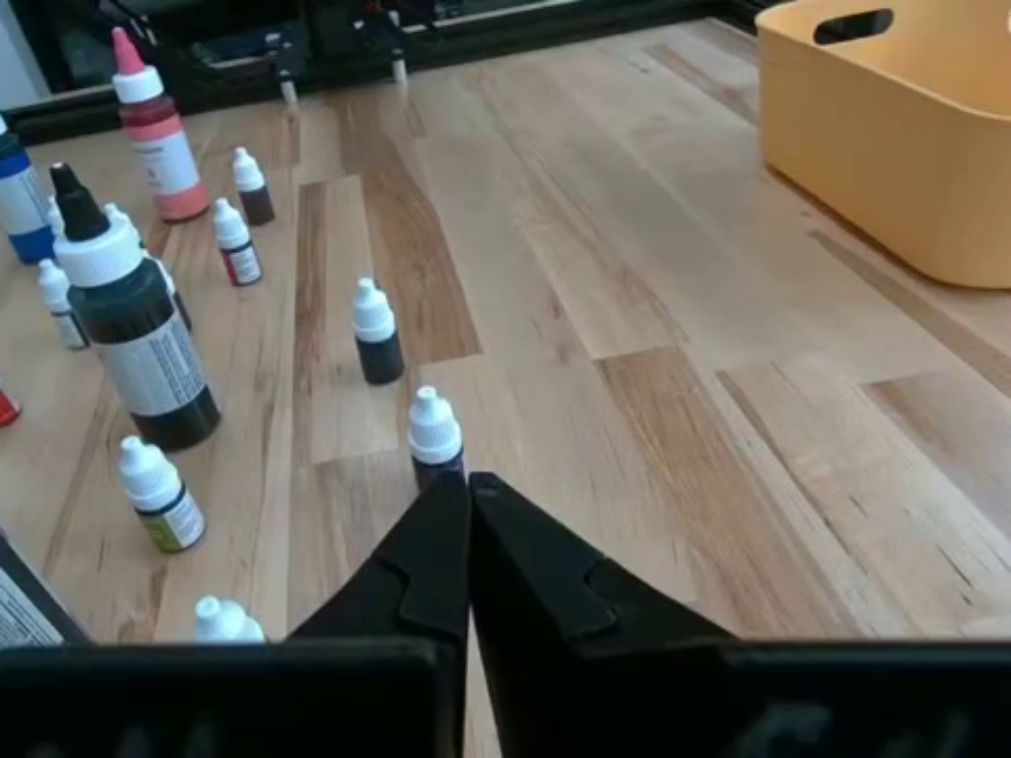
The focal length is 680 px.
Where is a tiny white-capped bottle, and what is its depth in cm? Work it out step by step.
Pixel: (154, 487)
Endpoints: (134, 506), (179, 479)
Span in the image = √((179 - 134)² + (506 - 479)²) = 52 px
True span ≈ 1.7 cm
Depth = focal length · true span / span in the image = 680 · 1.7 / 52 = 22.2 cm
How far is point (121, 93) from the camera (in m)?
0.41
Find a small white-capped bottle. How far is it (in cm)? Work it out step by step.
Pixel: (224, 624)
Endpoints: (196, 620), (253, 620)
Span in the image = 253 - 196 = 57 px
True span ≈ 1.5 cm
Depth = focal length · true span / span in the image = 680 · 1.5 / 57 = 17.9 cm
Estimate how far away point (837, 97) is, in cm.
31.4
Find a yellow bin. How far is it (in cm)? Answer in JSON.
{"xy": [917, 112], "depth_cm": 26.8}
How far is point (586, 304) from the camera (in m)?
0.33
